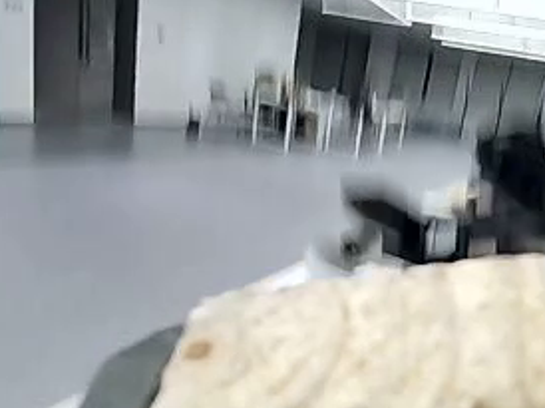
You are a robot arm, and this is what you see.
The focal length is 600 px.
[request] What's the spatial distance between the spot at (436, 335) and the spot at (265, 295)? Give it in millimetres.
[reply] About 24 mm, straight-line.
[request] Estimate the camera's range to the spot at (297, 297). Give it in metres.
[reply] Close to 0.077 m.
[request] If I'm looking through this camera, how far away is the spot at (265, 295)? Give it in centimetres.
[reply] Approximately 7.9 cm.
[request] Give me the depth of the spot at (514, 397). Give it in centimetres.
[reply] 5.7 cm, roughly.
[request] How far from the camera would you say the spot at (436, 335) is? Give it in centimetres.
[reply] 6.6 cm, roughly.
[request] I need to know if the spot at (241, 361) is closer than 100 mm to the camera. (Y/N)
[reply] Y.
